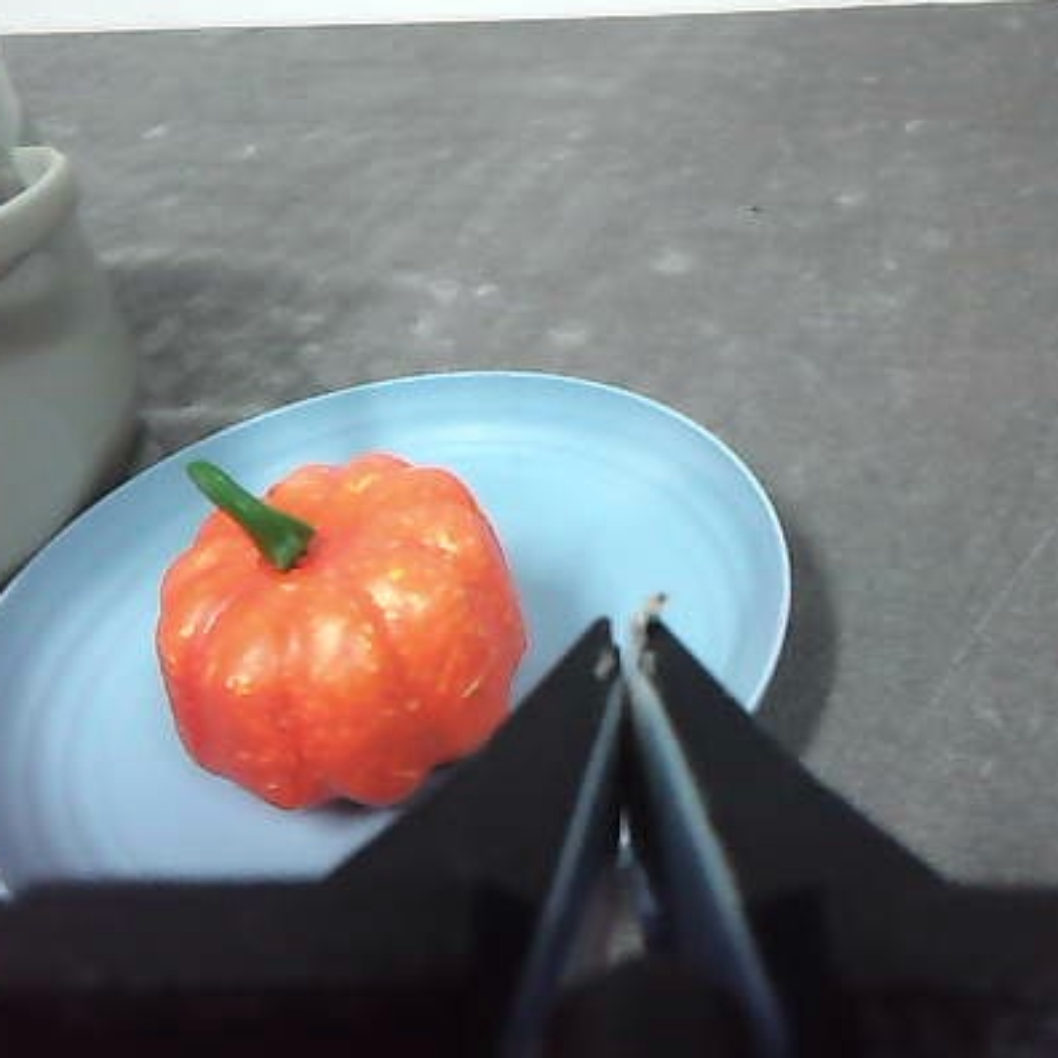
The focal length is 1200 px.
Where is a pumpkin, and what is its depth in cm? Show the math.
Position in the image: (343, 623)
Edge pixels: (169, 694), (511, 580)
Apparent size = sqrt((511 - 169)**2 + (694 - 580)**2) = 360 px
Physical size ~ 7.4 cm
Distance from the camera = focal length * physical size / apparent size = 1200 * 7.4 / 360 = 24.7 cm
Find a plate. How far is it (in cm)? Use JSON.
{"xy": [634, 503], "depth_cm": 34.1}
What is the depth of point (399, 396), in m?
0.375
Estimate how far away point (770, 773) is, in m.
0.093
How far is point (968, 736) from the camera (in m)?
0.269
